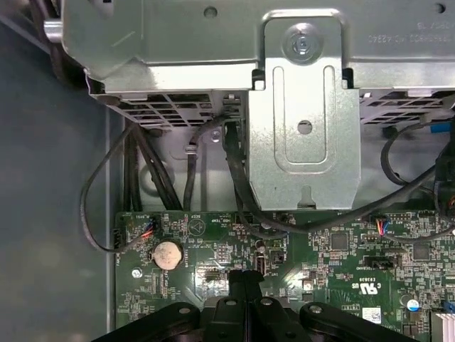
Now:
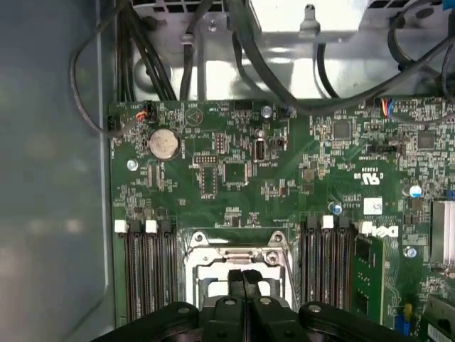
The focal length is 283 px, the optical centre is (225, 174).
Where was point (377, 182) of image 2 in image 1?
[375, 292]
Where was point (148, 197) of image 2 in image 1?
[151, 304]
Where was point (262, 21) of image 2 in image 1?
[262, 201]
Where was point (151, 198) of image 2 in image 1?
[155, 305]
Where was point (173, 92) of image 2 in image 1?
[177, 197]
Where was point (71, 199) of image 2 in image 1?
[78, 329]
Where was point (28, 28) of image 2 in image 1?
[45, 193]
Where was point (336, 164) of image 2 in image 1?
[335, 274]
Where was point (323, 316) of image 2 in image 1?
on the gripper
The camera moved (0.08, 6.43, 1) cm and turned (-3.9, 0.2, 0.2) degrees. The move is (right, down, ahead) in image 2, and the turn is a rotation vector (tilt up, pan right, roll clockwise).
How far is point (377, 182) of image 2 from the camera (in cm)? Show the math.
In image 1: (375, 292)
Lens distortion: small
With the camera's turn undone = (375, 292) rotated by (3.9, -0.2, -0.2) degrees = (370, 269)
Disparity in y = 269 - 182 = 87 px
Pixels from centre = 269 - 174 = 95 px
Depth = (focal length * move down - pixels from centre * move ahead) / disparity = (283 * 6.43 - 95 * 1) / 87 = (1819.69 - 95) / 87 = 1724.69 / 87 = 19.8 cm
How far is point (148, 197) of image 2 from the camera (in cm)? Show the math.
In image 1: (151, 304)
Lens distortion: small
With the camera's turn undone = (151, 304) rotated by (3.9, -0.2, -0.2) degrees = (152, 282)
Disparity in y = 282 - 197 = 85 px
Pixels from centre = 282 - 174 = 108 px
Depth = (focal length * move down - pixels from centre * move ahead) / disparity = (283 * 6.43 - 108 * 1) / 85 = (1819.69 - 108) / 85 = 1711.69 / 85 = 20.1 cm
